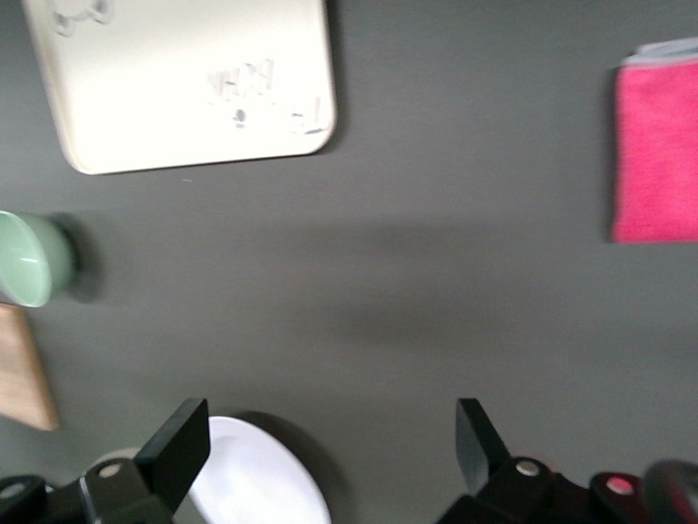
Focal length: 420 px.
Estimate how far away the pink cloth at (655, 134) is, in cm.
25.9
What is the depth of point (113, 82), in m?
0.47
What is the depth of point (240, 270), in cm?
46.3
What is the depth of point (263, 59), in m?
0.38
